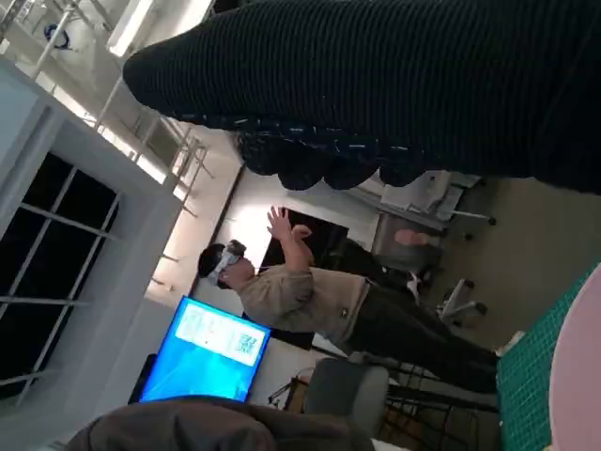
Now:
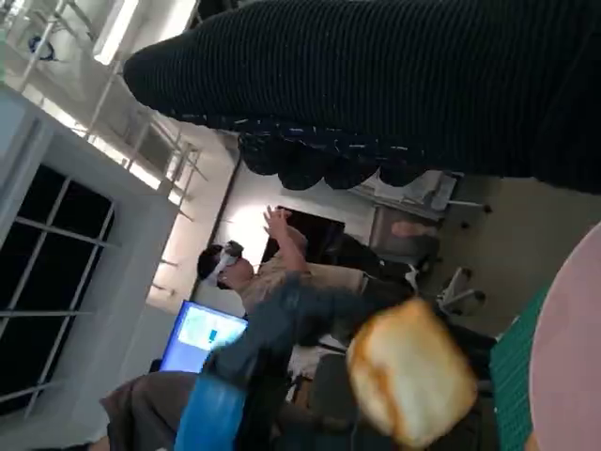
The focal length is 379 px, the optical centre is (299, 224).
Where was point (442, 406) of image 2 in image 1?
moved
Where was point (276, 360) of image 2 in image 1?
moved
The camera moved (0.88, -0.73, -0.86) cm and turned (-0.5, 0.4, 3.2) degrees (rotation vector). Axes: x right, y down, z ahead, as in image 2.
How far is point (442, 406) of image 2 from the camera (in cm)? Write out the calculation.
Match in image 1: it moved, so can't triangulate
Estimated depth ≈ 15.7 cm
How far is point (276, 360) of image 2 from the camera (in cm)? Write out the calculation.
Match in image 1: it moved, so can't triangulate
Estimated depth ≈ 20.5 cm
